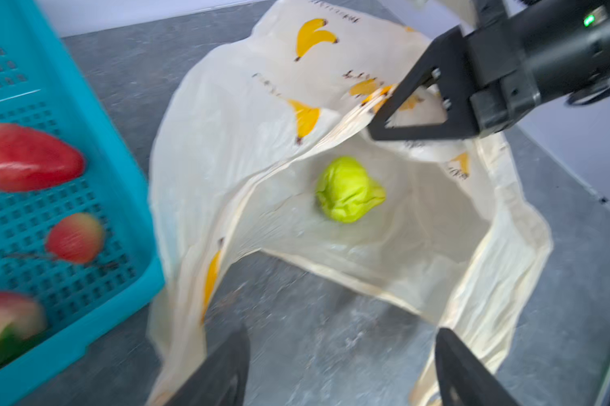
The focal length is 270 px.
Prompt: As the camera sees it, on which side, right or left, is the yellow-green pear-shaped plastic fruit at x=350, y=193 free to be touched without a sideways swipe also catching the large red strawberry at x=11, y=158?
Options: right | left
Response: right

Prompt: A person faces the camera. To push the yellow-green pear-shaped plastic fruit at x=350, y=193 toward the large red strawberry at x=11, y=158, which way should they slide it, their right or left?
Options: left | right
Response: right

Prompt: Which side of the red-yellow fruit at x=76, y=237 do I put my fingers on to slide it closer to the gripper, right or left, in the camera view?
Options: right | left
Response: left

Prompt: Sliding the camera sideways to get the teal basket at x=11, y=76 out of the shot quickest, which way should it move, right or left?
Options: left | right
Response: right

